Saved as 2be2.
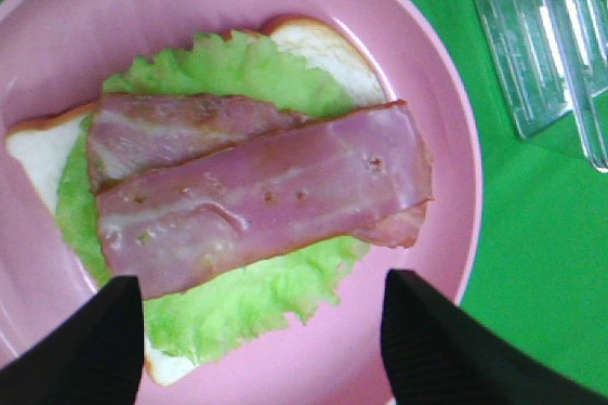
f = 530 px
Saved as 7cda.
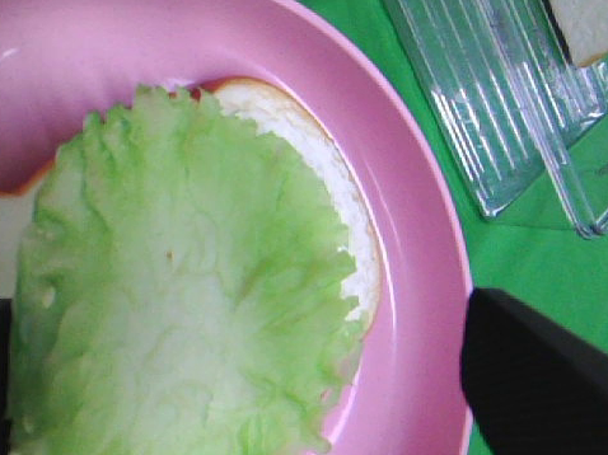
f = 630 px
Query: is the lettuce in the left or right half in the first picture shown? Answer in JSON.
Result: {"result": "left"}
